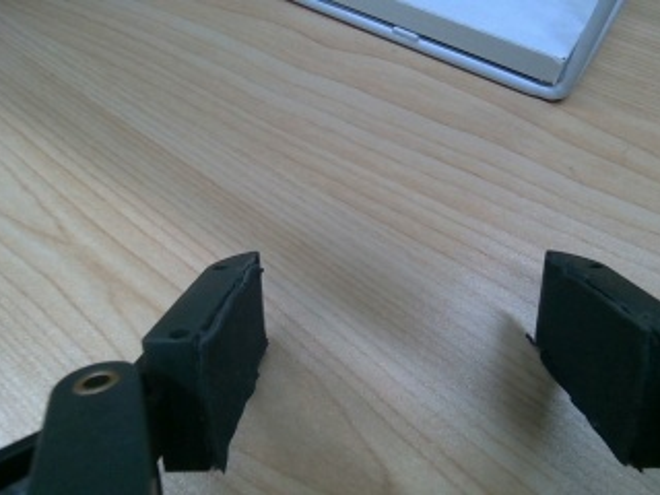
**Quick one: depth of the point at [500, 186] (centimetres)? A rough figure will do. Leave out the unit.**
15

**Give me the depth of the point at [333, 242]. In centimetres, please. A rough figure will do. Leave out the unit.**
14

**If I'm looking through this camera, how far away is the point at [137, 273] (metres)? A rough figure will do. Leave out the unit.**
0.14

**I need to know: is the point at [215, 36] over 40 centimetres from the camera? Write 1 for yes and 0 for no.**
0

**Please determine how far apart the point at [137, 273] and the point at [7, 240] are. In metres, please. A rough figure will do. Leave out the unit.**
0.05

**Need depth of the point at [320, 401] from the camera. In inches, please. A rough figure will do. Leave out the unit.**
5

